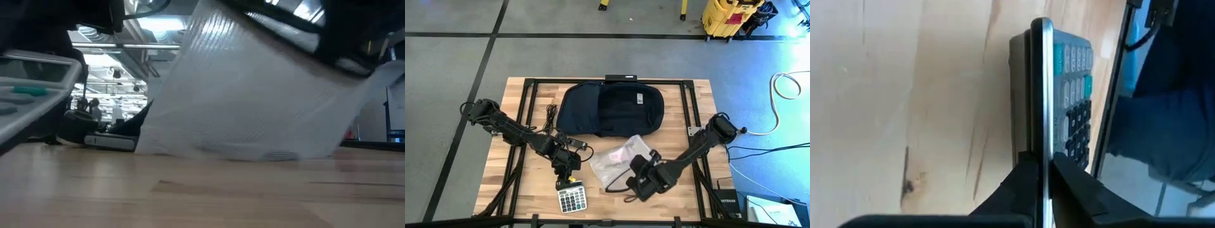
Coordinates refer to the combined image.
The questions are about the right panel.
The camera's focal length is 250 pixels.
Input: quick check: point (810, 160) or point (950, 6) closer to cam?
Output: point (810, 160)
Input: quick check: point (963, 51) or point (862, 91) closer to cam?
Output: point (862, 91)
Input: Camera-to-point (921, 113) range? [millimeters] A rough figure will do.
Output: 161
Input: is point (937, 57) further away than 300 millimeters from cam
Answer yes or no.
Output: No.
